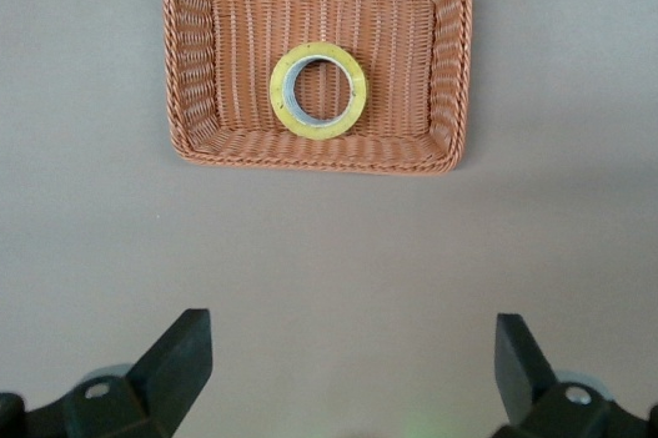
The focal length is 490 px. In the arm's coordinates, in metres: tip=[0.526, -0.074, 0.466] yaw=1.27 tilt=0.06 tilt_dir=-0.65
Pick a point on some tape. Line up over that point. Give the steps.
Tape: pixel (296, 120)
Where the gripper would land: (383, 161)
Offset right in the picture ≈ -0.100 m
Offset up in the picture ≈ 0.051 m
Picture right, in the arm's axes = (cos(yaw), sin(yaw)) = (cos(1.27), sin(1.27)) = (0.296, 0.955)
Picture up, in the arm's axes = (-sin(yaw), cos(yaw)) = (-0.955, 0.296)
Move = offset right × picture right + offset up × picture up = -0.100 × (0.296, 0.955) + 0.051 × (-0.955, 0.296) = (-0.078, -0.080) m
Goal = tip + move = (0.526, -0.074) + (-0.078, -0.080) = (0.448, -0.154) m
Length of the move = √((-0.078)² + (-0.080)²) = 0.112 m
Lined up before moving (within 0.02 m)? 0.112 ≥ 0.02, so no
